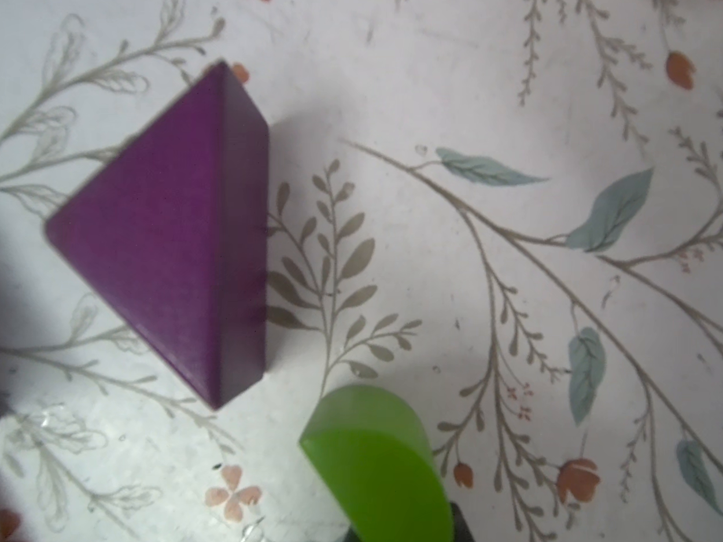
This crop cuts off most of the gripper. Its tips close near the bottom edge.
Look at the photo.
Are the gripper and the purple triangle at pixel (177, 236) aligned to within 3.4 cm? No.
